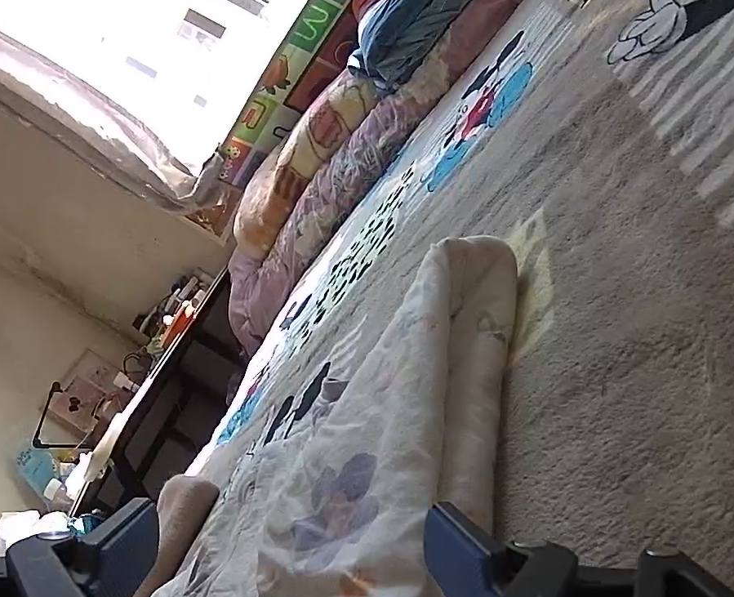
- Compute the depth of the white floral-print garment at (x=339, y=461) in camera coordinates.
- 0.237 m
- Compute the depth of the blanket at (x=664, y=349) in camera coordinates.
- 0.169 m
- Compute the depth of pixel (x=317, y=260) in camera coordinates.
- 1.365 m
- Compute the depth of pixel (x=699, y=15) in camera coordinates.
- 0.269 m
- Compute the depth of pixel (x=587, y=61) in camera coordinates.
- 0.401 m
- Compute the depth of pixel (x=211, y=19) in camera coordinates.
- 1.751 m
